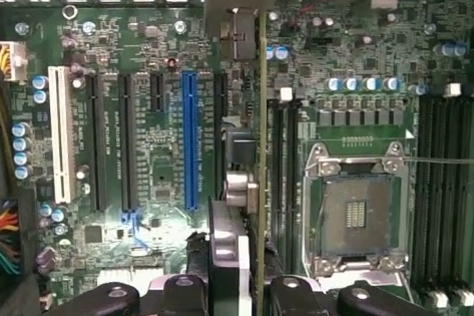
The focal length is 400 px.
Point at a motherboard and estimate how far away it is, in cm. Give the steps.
Position in the image: (128, 102)
Edges: (16, 164), (469, 140)
Apparent size = √((469 − 16)² + (164 − 140)²) = 454 px
Actual size ≈ 30.7 cm
Distance = focal length × actual size ÷ apparent size = 400 × 30.7 ÷ 454 = 27.0 cm
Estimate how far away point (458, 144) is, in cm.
27.7
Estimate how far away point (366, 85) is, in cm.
26.3
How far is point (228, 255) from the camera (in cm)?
12.1
